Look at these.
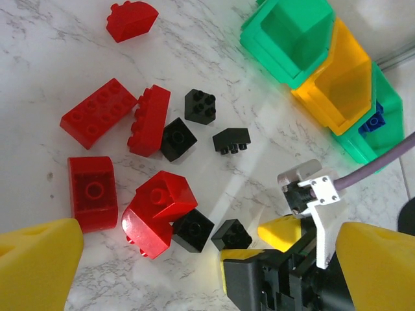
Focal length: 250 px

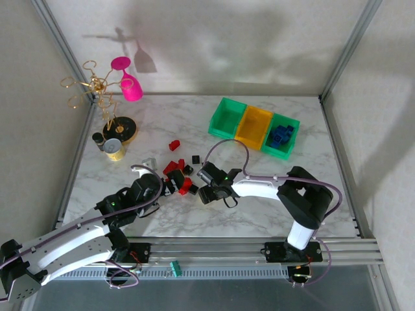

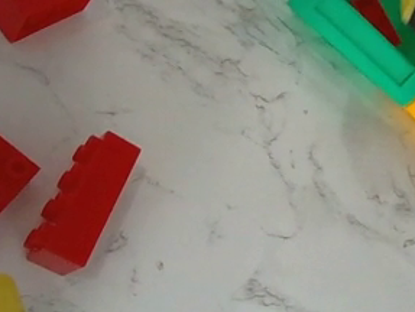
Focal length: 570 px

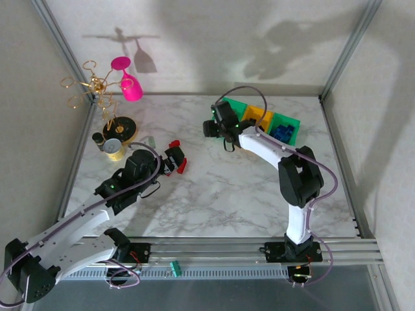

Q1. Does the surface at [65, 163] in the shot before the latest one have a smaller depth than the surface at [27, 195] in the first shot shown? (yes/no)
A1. no

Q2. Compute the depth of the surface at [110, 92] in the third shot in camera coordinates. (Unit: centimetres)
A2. 32.6

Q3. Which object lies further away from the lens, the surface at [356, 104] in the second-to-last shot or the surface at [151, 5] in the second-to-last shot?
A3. surface at [356, 104] in the second-to-last shot

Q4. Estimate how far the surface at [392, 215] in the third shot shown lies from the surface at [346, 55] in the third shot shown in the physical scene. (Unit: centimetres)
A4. 12.5

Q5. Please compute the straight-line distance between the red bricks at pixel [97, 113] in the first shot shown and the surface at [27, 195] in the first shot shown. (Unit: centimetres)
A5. 8.3

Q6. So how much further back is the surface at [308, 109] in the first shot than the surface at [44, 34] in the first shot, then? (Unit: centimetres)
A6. 21.4

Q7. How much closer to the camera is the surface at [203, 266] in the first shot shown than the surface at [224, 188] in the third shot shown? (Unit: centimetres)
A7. 8.8

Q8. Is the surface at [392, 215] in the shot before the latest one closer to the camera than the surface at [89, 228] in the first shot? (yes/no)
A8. no

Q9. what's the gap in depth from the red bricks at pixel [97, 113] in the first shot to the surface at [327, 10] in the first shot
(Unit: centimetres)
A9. 22.6

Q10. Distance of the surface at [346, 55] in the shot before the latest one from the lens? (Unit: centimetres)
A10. 40.2

